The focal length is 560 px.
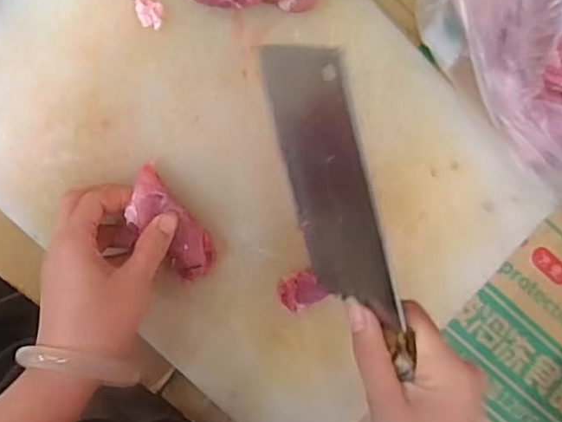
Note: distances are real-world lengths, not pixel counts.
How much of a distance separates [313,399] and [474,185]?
214 mm

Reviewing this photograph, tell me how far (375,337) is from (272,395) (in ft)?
0.46

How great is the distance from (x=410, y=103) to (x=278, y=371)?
23.7 centimetres

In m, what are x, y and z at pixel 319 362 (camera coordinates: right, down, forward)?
(0.025, 0.116, 0.483)

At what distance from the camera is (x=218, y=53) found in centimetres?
41.6

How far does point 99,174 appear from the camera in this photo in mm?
406

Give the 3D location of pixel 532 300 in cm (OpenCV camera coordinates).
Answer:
(20.9, 7.1, 56.3)

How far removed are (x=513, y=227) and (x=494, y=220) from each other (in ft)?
0.06

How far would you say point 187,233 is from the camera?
1.298ft

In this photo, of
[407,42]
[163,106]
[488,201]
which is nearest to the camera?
[163,106]

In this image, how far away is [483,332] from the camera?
555mm

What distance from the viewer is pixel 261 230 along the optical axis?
1.486 feet

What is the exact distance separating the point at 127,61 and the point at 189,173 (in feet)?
0.32

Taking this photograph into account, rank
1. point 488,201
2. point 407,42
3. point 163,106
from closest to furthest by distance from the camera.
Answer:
point 163,106
point 407,42
point 488,201

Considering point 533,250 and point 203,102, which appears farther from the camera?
point 533,250

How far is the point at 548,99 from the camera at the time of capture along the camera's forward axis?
475 mm

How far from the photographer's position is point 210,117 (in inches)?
16.67

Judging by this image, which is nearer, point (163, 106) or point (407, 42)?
point (163, 106)

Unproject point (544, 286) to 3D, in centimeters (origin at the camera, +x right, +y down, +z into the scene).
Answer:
(21.9, 5.9, 56.4)

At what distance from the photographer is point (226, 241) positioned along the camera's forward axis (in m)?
0.45

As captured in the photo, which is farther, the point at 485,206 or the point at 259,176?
the point at 485,206

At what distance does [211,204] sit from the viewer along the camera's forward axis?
0.44 meters

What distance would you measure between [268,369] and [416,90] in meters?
0.25
